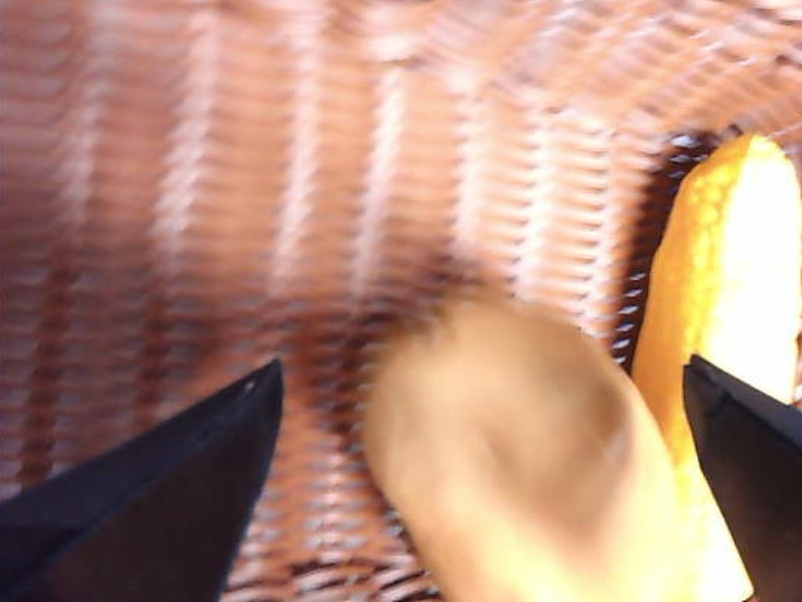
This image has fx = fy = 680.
fingertip offset to the potato @ column 519, row 467: Right 7 millimetres, down 21 millimetres, forward 1 millimetre.
distance from camera to the corn @ column 729, row 318: 191 millimetres.
the corn @ column 729, row 318 lateral offset from jaws: Right 68 millimetres.
